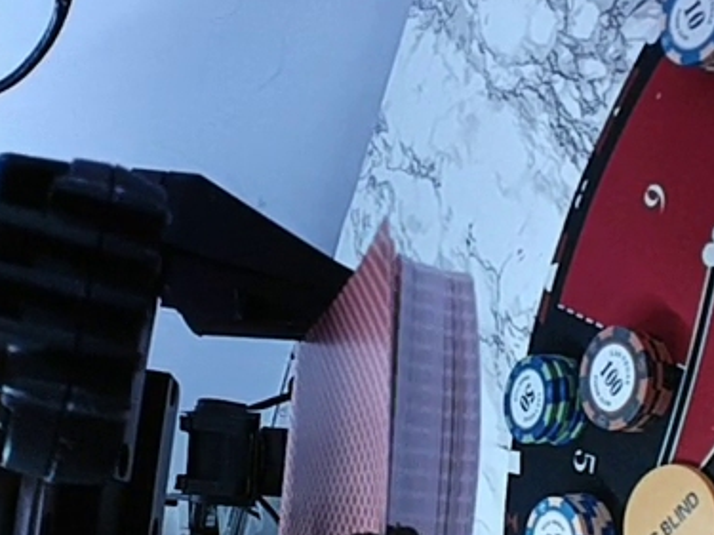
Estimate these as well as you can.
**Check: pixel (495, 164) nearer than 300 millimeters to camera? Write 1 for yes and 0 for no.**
0

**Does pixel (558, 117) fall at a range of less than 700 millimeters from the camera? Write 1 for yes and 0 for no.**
1

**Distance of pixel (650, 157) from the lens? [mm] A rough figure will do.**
254 millimeters.

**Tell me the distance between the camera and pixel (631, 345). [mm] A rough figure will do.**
228 millimeters.

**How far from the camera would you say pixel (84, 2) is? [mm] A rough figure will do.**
549 millimeters.

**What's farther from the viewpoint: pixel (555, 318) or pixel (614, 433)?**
Pixel (555, 318).

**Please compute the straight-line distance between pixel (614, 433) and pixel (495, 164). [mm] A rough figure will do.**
190 millimeters.

